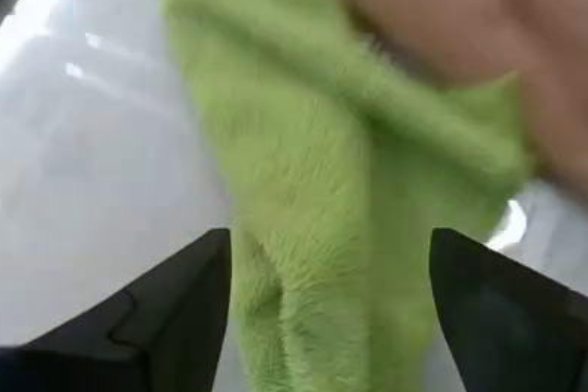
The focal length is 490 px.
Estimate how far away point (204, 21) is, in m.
0.195
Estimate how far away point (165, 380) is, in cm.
6.4
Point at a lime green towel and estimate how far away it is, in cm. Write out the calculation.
Location: (367, 159)
Endpoints: (226, 178), (517, 114)
Span in pixels = sqrt((517 - 226)^2 + (178 - 114)^2) = 298 px
True span ≈ 10.7 cm
Depth = focal length * true span / span in pixels = 490 * 10.7 / 298 = 17.6 cm
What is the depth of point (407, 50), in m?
0.195
